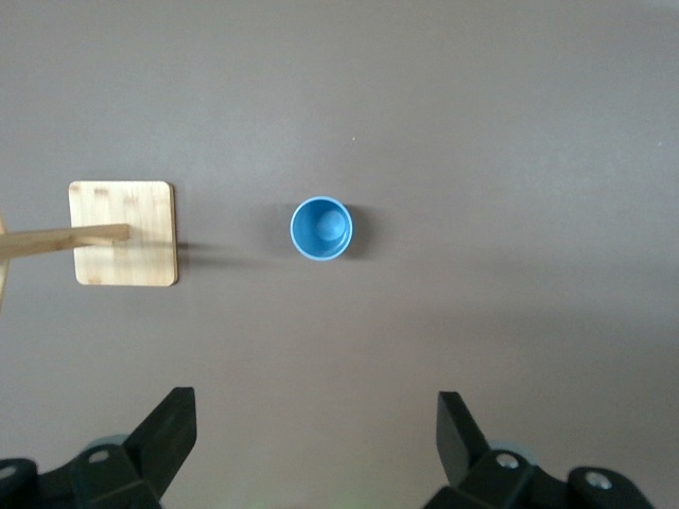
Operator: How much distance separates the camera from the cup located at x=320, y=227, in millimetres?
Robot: 613 mm, roughly.
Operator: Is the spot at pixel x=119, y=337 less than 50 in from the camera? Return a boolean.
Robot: true
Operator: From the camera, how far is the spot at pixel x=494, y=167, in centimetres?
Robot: 59.1 cm from the camera.
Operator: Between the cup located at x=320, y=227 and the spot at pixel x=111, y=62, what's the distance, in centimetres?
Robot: It's about 39.0 cm.
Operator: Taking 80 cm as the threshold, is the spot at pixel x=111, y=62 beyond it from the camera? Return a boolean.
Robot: false
